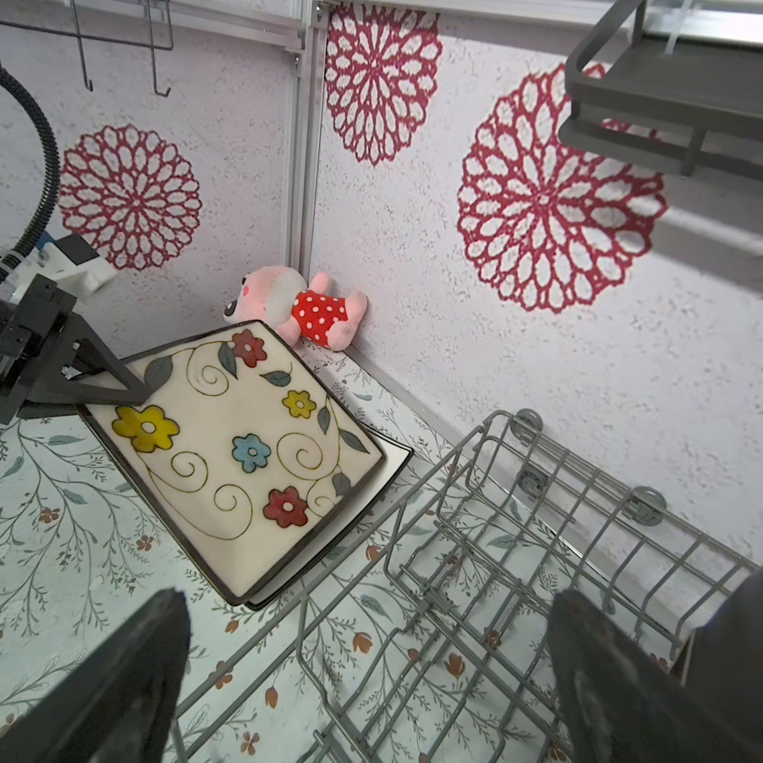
Where the plush toy is the reference, is the dish rack at pixel (x=512, y=526) right or left of it in the photo?
right

Tell me whether the plush toy needs to go down or up in the image to reach the dish rack at pixel (x=512, y=526).
down

Seen from the camera, does the flowered square plate at pixel (x=241, y=451) have to move closer or farther to get over to the plush toy?
farther

one word, left or right: which side of the flowered square plate at pixel (x=241, y=451) is the dish rack at pixel (x=512, y=526) on in the picture?
right

Is the flowered square plate at pixel (x=241, y=451) slimmer than 8.8 cm? Return a boolean.
false

To get the flowered square plate at pixel (x=241, y=451) to the plush toy, which way does it have to go in the frame: down or up?
up

